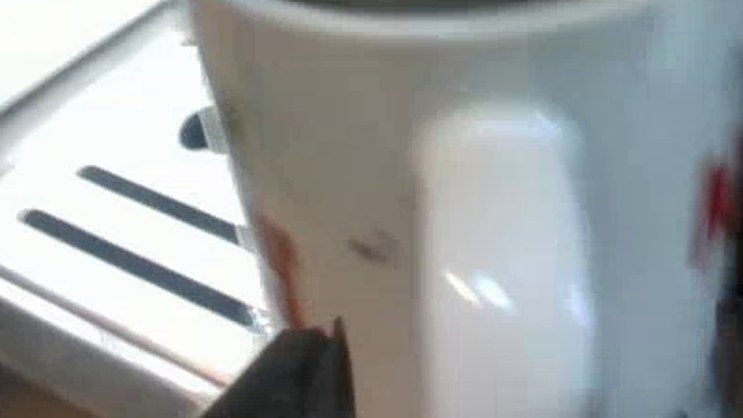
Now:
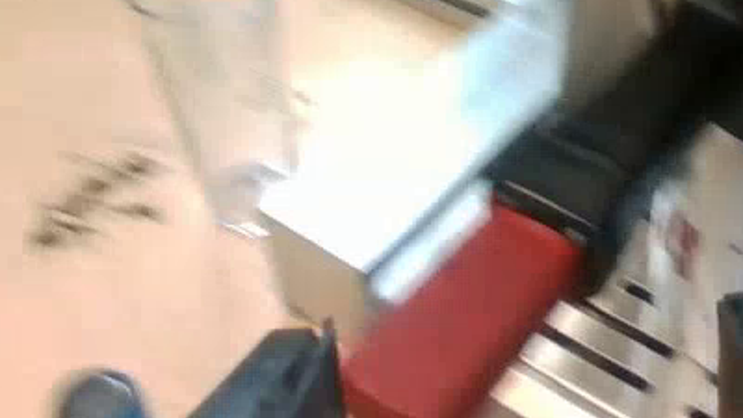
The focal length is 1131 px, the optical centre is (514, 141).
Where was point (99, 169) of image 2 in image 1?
out of view
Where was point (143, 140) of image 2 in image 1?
out of view
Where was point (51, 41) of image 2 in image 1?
out of view
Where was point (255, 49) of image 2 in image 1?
out of view
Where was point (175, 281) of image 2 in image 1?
out of view
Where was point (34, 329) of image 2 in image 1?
out of view
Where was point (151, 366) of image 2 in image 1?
out of view
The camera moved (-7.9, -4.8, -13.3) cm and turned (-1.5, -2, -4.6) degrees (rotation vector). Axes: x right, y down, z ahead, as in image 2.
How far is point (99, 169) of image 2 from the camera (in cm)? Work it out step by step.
In image 1: out of view, so can't triangulate
Depth by eye: about 49.6 cm
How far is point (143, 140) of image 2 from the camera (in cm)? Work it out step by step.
In image 1: out of view, so can't triangulate
Depth by eye: about 51.1 cm
